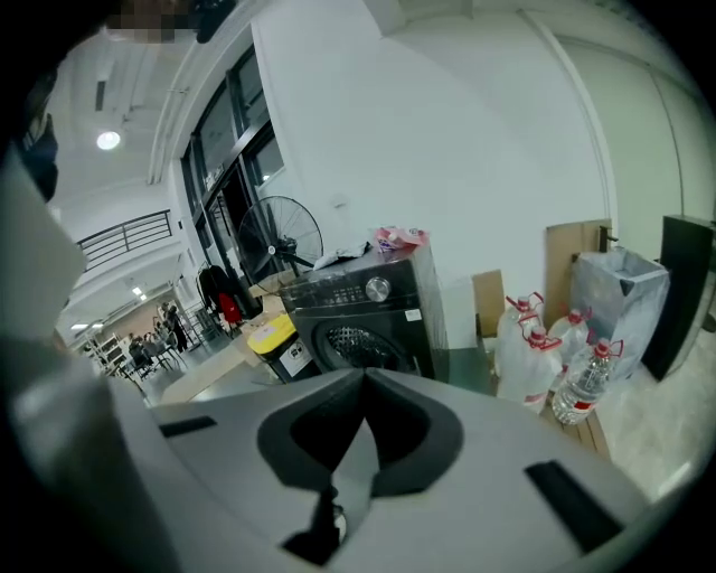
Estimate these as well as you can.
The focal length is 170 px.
I'm trying to tell which is farther from the camera, the yellow box seen at (274,336) or the standing fan seen at (280,242).
=> The standing fan, I'd say.
I need to know which is nearer the camera, the point at (308,140) or the point at (233,353).
=> It's the point at (308,140).
Looking at this photo, what's the depth of the point at (450,268)?
=> Looks like 109.0 centimeters.
